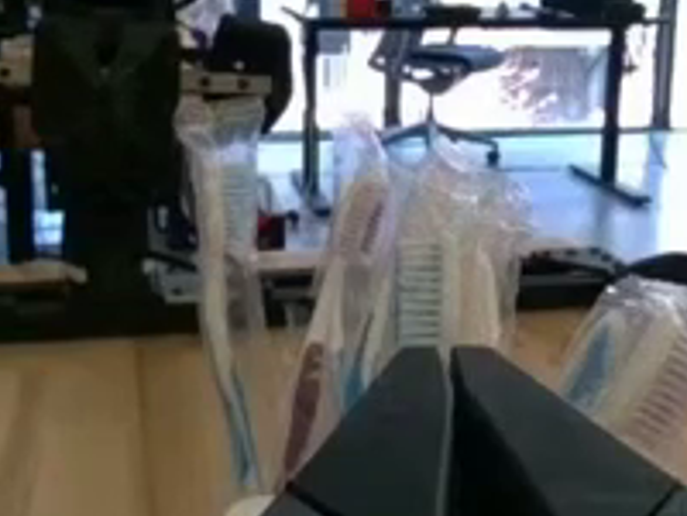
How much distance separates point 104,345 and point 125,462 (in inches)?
6.37

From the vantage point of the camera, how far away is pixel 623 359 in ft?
0.90

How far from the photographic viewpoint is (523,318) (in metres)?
0.78

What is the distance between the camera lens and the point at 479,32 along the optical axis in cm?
451.9

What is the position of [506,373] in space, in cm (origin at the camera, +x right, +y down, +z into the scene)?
(1.4, 1.0, 9.9)

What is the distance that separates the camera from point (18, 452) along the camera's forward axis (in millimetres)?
577

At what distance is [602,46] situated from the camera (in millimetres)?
4631

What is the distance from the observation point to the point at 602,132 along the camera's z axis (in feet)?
14.94

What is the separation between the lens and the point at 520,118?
4.65 metres

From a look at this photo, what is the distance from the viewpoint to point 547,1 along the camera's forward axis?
4481 mm

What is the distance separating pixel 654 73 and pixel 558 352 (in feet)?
14.30

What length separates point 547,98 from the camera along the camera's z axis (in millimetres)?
4650

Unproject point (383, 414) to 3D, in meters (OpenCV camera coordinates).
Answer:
(0.003, 0.012, 0.089)

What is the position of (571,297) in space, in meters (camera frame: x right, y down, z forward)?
(0.163, 0.028, 0.800)
